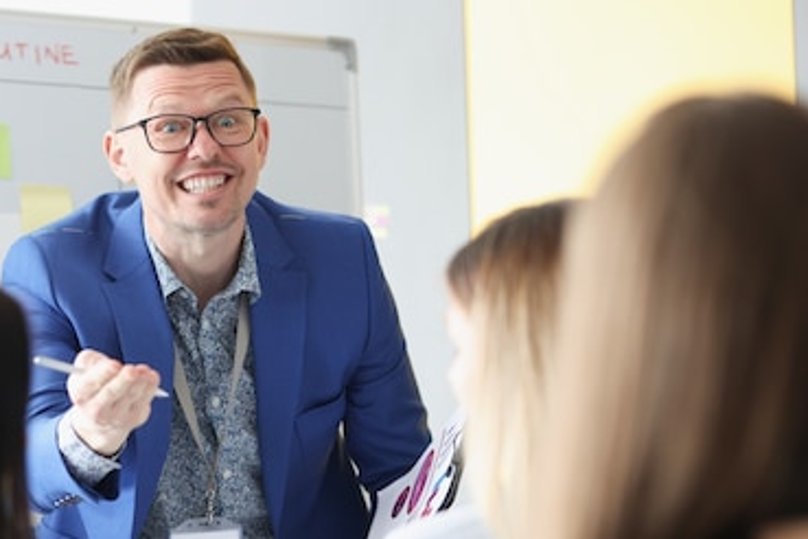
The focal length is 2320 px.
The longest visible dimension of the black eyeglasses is 0.5 ft.
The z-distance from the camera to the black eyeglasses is 8.4 ft.
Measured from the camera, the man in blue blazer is 8.3 ft away.
